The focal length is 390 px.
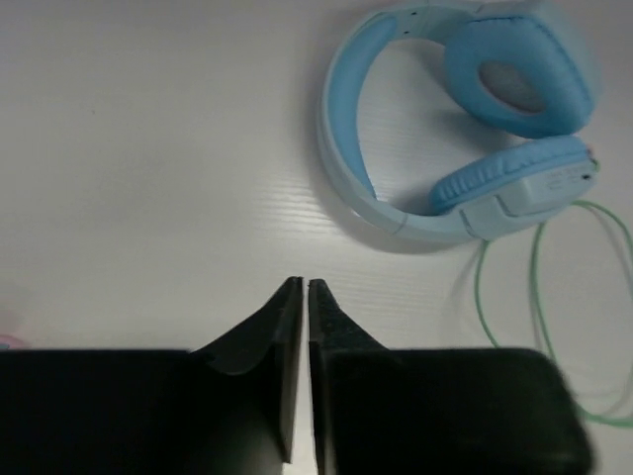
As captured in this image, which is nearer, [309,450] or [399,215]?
[399,215]

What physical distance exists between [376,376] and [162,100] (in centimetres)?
30.9

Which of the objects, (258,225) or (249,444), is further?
(258,225)

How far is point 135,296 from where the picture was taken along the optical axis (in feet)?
0.904

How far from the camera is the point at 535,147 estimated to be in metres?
0.245

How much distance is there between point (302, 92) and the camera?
312mm

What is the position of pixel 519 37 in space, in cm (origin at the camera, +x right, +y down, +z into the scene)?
(13.1, -13.4, 25.0)

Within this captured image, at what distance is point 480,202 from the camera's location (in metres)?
0.251

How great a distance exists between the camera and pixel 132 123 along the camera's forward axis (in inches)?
11.20

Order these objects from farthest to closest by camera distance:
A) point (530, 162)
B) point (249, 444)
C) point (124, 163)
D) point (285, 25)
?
point (285, 25) → point (124, 163) → point (530, 162) → point (249, 444)

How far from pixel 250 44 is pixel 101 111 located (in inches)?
4.91

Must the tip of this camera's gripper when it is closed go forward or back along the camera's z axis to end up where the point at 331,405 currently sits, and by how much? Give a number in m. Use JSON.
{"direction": "back", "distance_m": 0.102}

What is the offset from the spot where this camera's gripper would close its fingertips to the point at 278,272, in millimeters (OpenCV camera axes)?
(-25, 6, 147)

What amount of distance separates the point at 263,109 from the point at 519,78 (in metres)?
0.190

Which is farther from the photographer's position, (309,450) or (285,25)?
(285,25)

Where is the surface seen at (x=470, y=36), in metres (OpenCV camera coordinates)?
(0.107, -0.146, 0.271)

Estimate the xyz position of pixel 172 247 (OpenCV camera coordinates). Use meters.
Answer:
(-0.108, 0.004, 0.283)

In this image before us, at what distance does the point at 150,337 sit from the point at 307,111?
20.9 centimetres

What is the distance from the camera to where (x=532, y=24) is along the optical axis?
247 mm

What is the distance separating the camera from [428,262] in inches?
12.64

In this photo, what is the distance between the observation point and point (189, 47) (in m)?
0.297

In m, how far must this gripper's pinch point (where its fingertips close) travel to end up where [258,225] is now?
0.155

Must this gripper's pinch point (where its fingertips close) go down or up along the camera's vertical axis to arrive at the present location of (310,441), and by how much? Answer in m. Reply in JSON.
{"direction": "down", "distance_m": 0.134}

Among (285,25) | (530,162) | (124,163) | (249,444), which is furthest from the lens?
(285,25)

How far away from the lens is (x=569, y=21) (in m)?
0.258

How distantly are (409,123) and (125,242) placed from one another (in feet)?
0.802

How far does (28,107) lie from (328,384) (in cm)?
32.9
